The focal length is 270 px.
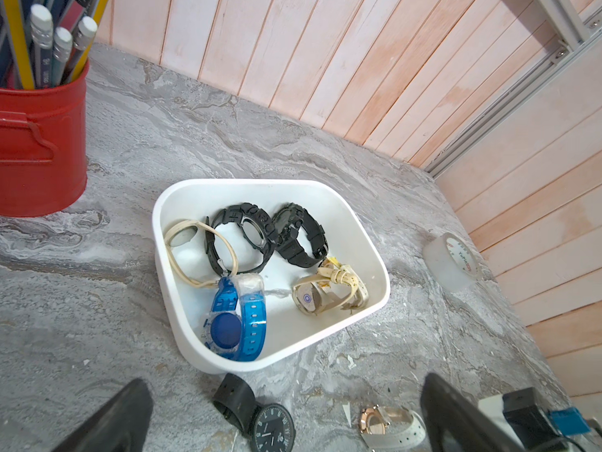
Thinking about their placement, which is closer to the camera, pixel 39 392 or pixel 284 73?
pixel 39 392

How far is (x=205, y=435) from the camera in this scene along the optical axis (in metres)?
0.203

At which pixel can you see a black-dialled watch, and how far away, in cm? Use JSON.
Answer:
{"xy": [272, 434], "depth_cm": 22.1}

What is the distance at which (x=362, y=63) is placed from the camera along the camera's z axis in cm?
54.3

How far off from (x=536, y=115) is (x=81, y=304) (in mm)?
893

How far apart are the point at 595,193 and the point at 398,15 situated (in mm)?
507

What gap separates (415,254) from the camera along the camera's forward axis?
0.515 m

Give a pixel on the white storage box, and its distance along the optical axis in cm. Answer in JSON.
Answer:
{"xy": [252, 184], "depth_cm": 28.9}

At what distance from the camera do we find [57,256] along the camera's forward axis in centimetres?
21.2

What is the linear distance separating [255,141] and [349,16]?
25.8 cm

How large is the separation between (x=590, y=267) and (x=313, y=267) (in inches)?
23.59

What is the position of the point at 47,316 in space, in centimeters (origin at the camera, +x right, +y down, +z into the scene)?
(-18.5, 6.2, 18.9)

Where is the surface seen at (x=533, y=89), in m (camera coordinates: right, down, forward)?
(0.523, -0.289, 0.660)

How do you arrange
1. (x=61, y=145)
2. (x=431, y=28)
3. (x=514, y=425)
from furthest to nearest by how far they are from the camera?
(x=431, y=28), (x=514, y=425), (x=61, y=145)

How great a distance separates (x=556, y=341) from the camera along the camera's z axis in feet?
1.973

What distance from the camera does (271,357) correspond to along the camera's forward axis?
19.4 cm

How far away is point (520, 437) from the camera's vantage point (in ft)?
0.693

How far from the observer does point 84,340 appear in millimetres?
193

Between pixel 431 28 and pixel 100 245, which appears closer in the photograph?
pixel 100 245
